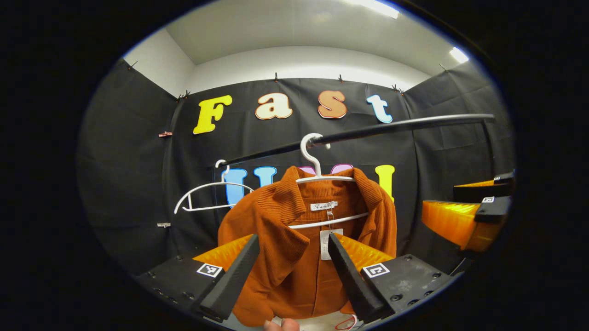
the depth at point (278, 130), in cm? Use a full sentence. The distance from the camera to point (278, 130) is 87.0cm.
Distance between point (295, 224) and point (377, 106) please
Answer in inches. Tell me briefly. Straight-line distance, point (295, 224) to point (377, 106): 41.9in.
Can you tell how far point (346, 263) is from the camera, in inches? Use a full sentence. From where the picture was taken, point (346, 263) is about 3.1in away.
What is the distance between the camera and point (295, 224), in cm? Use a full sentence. Measured from the camera, point (295, 224) is 29.0cm away.
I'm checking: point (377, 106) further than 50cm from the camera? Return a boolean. True
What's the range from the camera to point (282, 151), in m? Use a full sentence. In camera coordinates, point (282, 151) has a depth of 0.335m.
